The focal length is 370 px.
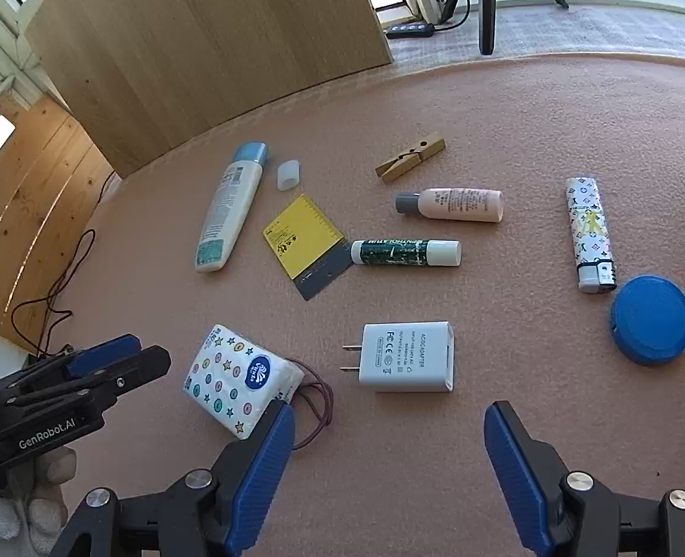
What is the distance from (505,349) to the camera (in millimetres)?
182

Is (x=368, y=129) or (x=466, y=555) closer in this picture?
(x=466, y=555)

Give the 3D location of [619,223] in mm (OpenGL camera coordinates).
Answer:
(172, 39, -182)

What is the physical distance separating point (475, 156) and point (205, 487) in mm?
270

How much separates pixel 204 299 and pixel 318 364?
14.1cm

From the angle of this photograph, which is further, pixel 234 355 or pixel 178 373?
pixel 178 373

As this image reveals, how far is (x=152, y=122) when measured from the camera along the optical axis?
0.515 m

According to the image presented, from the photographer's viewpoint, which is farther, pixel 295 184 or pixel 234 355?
pixel 295 184

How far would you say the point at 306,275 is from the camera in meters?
0.270

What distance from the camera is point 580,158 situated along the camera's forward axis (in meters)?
0.217

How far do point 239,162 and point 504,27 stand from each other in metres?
0.360

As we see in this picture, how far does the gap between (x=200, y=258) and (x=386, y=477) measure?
0.239 m

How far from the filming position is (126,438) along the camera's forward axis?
28.4 centimetres

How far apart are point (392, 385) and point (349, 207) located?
0.153 m

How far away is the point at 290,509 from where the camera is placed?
0.189 metres

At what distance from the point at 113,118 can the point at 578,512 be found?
0.728 meters

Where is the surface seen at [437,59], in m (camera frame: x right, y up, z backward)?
(0.099, 0.252, -0.357)

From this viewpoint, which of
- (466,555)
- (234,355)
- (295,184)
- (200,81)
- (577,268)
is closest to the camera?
(466,555)

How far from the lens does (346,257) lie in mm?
261

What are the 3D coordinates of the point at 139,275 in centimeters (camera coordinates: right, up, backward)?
(-24.6, 0.8, -39.7)

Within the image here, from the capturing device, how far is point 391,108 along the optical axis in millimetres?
333

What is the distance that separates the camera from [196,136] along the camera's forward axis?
1.729 ft

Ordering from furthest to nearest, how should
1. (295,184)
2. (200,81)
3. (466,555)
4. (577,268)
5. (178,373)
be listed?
(200,81) → (295,184) → (178,373) → (577,268) → (466,555)
